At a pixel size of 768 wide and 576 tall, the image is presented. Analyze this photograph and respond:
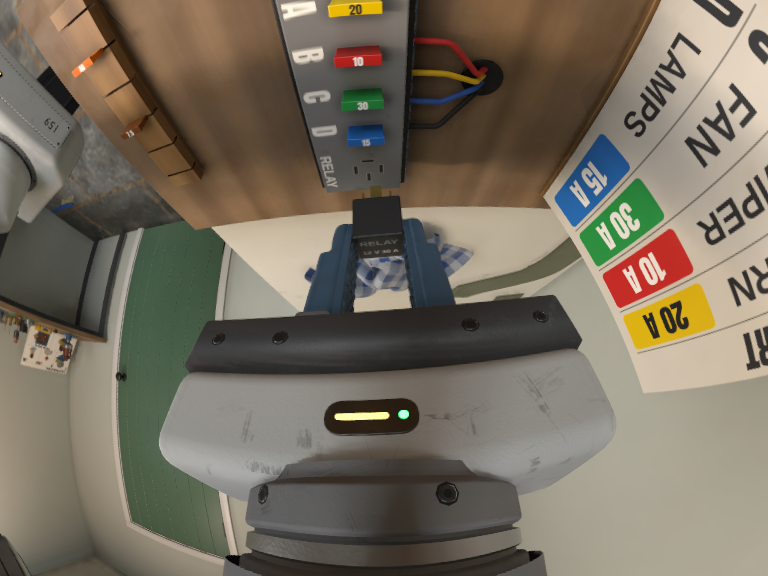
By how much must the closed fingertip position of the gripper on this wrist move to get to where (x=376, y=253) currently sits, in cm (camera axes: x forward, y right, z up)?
(-0.1, -0.2, -1.0)

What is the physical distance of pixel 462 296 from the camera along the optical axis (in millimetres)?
622

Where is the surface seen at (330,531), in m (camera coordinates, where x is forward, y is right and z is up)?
(0.031, -0.008, -0.035)

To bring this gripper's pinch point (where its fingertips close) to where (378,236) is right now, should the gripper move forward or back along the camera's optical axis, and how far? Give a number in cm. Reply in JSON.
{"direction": "back", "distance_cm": 1.8}

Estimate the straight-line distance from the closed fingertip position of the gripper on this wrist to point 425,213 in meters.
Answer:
0.181

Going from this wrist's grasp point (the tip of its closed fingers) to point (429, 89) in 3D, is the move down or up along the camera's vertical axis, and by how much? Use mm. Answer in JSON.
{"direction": "up", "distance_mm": 95}

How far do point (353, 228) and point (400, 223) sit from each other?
24mm

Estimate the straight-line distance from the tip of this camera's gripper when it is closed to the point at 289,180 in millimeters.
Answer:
119

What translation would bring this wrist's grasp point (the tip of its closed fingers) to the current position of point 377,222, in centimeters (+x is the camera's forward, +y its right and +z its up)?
(-1.6, -0.1, 0.4)

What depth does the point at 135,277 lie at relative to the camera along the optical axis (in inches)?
54.99

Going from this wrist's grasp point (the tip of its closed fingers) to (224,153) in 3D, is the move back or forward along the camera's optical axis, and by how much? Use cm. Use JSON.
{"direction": "forward", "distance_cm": 2.2}

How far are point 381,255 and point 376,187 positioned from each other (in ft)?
0.129

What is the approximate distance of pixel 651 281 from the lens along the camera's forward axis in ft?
0.511

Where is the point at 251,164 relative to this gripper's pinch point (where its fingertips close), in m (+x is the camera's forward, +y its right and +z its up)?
(0.039, -0.104, 0.070)

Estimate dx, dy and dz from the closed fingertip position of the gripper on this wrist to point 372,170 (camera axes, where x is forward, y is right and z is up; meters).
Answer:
(0.014, -0.005, 0.046)

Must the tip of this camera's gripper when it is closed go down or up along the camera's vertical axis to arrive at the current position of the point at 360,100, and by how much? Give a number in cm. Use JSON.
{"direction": "up", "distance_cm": 5.5}

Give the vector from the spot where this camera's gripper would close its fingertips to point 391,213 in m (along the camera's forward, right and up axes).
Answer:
(-0.015, 0.006, 0.009)

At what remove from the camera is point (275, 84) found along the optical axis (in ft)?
0.447

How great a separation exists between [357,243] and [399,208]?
29 millimetres

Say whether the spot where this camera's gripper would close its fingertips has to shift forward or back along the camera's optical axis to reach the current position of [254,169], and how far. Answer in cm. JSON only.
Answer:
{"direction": "forward", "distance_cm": 4.5}
